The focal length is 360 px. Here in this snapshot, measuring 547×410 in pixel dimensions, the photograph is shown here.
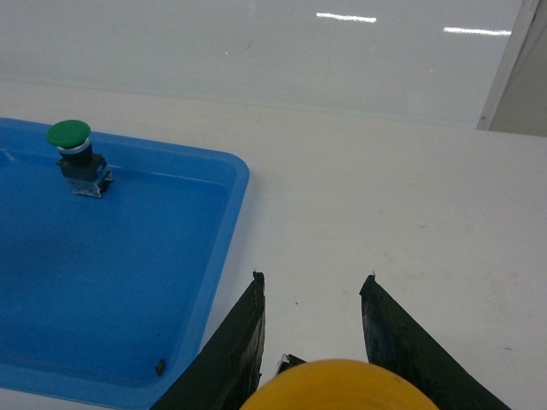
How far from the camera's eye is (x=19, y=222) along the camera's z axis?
0.349m

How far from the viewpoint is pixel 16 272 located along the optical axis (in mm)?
313

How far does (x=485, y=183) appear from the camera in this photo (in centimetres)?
43.9

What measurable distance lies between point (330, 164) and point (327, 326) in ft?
0.693

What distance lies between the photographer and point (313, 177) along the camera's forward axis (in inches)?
16.63

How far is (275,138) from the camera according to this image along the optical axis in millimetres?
471

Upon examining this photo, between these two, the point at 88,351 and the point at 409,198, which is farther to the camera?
the point at 409,198

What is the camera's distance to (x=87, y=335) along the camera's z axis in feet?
0.910

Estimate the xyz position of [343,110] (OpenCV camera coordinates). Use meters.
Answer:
(0.103, -0.140, 0.532)

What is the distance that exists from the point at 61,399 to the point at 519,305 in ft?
1.229

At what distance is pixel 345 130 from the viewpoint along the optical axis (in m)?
0.497

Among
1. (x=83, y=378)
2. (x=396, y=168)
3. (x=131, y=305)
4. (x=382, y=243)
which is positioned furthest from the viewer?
(x=396, y=168)

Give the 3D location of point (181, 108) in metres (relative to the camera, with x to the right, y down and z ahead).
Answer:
(-0.129, -0.135, 0.507)

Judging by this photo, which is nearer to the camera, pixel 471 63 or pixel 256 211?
pixel 256 211

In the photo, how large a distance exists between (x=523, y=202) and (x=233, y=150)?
35.4 cm

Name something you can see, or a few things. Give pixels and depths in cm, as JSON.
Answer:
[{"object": "yellow button", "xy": [340, 390], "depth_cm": 6.0}]

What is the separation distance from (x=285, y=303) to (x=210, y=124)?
277 millimetres

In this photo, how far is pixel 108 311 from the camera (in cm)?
29.2
